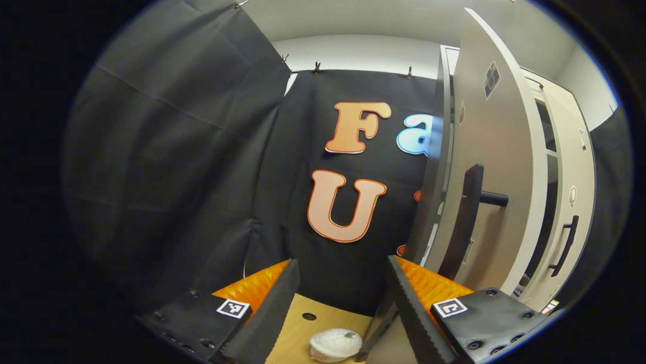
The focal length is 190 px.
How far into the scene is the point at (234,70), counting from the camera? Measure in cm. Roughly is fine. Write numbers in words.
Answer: Sixty-two centimetres.
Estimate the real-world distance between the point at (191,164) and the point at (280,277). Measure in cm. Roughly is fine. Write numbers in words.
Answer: Sixty-two centimetres.
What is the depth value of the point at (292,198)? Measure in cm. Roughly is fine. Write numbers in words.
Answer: Ninety-one centimetres.
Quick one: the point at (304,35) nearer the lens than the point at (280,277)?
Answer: No.
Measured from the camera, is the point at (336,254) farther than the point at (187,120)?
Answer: Yes.
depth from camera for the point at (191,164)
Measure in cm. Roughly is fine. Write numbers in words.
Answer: Fifty-five centimetres.
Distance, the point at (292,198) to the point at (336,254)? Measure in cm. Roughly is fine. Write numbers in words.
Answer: Thirty-six centimetres.
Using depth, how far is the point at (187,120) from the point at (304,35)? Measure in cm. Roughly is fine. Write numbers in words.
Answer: One hundred fifty-one centimetres.
